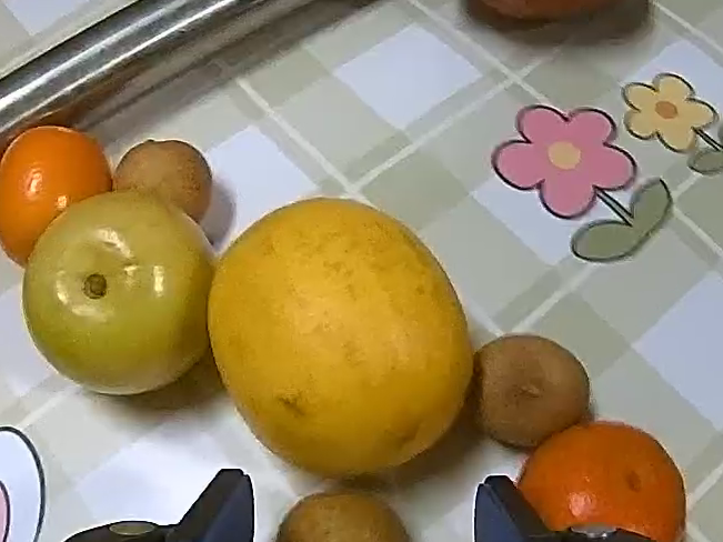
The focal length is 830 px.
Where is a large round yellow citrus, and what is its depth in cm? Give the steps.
Position in the image: (334, 319)
Edges: (271, 213), (406, 460)
Span in the image = sqrt((406 - 271)^2 + (460 - 213)^2) = 281 px
Real span: about 5.7 cm
Depth = focal length * real span / span in the image = 830 * 5.7 / 281 = 16.8 cm
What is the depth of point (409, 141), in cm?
24.0
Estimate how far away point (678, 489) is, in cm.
16.3
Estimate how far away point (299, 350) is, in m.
0.156
